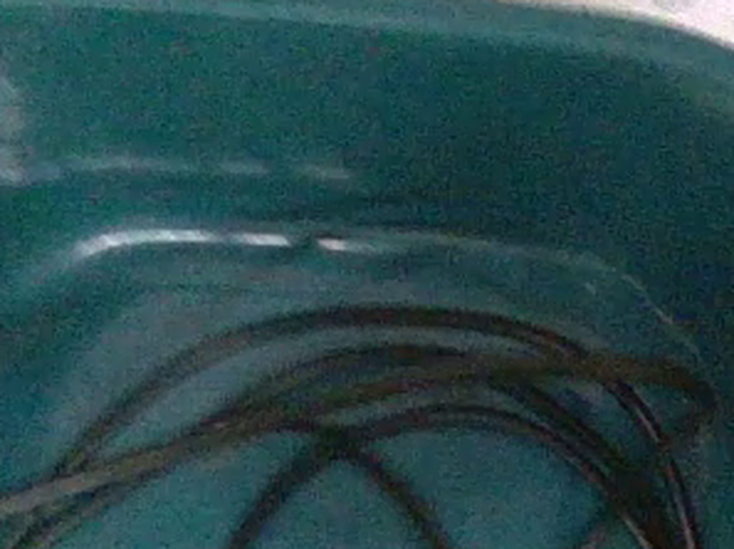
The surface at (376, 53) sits 12.5 cm from the camera.
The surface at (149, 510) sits 16.8 cm from the camera.
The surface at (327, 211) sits 16.8 cm from the camera.
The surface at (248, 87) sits 13.7 cm from the camera.
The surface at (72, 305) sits 17.5 cm from the camera.
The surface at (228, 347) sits 17.2 cm from the camera.
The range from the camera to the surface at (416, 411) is 16.8 cm.
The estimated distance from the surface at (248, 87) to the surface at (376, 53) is 2.1 cm.
